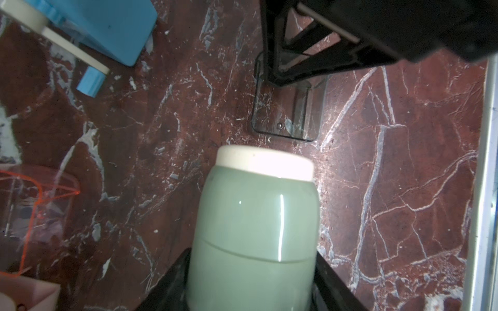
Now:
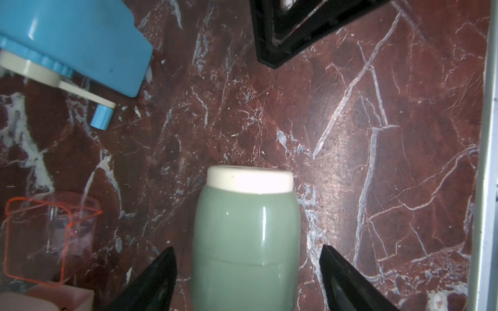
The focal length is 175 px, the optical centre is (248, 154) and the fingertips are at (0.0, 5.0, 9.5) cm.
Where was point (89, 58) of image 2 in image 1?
[86, 5]
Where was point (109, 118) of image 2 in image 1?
[99, 85]
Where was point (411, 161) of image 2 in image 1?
[416, 161]
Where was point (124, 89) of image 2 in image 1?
[121, 54]
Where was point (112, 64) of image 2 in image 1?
[112, 20]
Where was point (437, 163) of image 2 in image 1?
[440, 166]
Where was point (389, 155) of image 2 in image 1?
[395, 154]
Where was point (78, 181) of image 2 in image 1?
[53, 154]
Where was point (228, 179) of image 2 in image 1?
[246, 158]
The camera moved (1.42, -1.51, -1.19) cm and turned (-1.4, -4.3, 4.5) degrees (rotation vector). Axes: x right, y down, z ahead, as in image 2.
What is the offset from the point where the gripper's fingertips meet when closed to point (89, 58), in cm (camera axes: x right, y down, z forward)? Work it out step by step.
In image 1: (86, 5)
Lens distortion: small
Without the rotation = (86, 5) rotated by (1.4, 4.3, -4.5) degrees = (96, 20)
Parallax in y = 20 - 58 = -38 px
Pixels from centre = 20 - 154 = -134 px
Depth = (focal length · move down - pixels from centre · move ahead) / parallax = (175 · (-1.51) - (-134) · (-1.19)) / (-38) = (-264.25 - 159.46) / (-38) = -423.71 / (-38) = 11.2 cm
Right of the camera ≈ -10.3 cm
Down from the camera ≈ -5.8 cm
From the fingertips = (right, down, depth) - fingertips = (-10.3, -5.8, 11.2) - (0.0, 5.0, 9.5) = (-10.3, -10.8, 1.7) cm
Between the fingers? no
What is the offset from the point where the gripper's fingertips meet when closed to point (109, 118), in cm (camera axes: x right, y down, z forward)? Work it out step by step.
In image 1: (99, 85)
Lens distortion: small
Without the rotation = (99, 85) rotated by (1.4, 4.3, -4.5) degrees = (114, 95)
Parallax in y = 95 - 118 = -23 px
Pixels from centre = 95 - 154 = -59 px
Depth = (focal length · move down - pixels from centre · move ahead) / parallax = (175 · (-1.51) - (-59) · (-1.19)) / (-23) = (-264.25 - 70.21) / (-23) = -334.46 / (-23) = 14.5 cm
Right of the camera ≈ -11.6 cm
Down from the camera ≈ -2.8 cm
From the fingertips = (right, down, depth) - fingertips = (-11.6, -2.8, 14.5) - (0.0, 5.0, 9.5) = (-11.6, -7.8, 5.0) cm
Between the fingers? no
